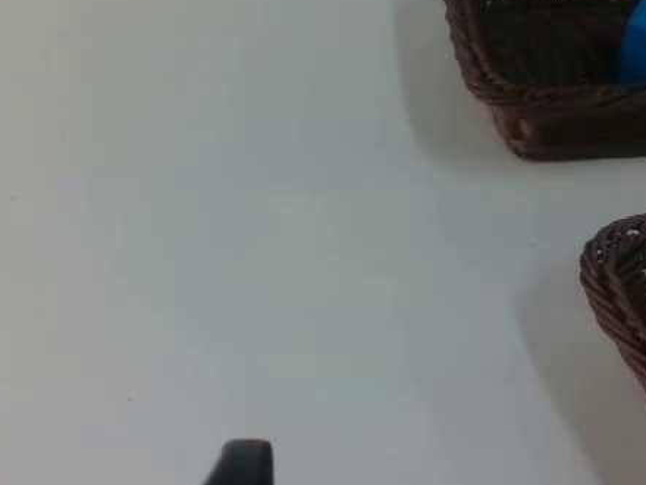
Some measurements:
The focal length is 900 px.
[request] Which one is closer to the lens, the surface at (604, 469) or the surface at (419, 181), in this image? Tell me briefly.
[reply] It looks like the surface at (604, 469) is nearer.
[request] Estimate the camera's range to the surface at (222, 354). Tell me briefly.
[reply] It's roughly 474 millimeters from the lens.
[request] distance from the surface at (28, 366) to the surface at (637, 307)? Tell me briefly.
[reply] Looks like 314 millimeters.
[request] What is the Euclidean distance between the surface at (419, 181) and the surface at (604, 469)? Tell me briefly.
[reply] Roughly 204 millimeters in a straight line.
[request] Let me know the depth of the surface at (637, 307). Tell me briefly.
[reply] Roughly 452 millimeters from the viewpoint.
